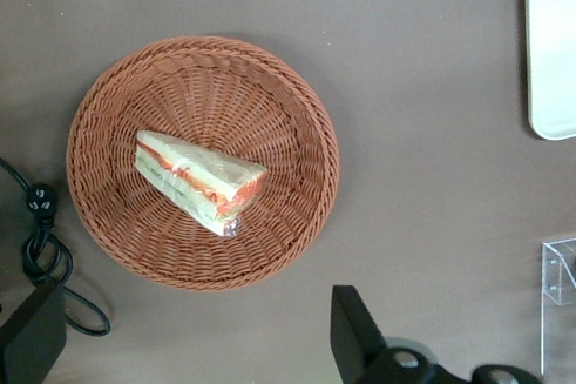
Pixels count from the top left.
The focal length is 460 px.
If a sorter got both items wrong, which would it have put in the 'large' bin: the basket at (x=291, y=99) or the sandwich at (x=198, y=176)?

The sandwich

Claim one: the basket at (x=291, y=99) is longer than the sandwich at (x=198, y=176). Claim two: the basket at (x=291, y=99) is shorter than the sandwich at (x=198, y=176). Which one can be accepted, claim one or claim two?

Claim one

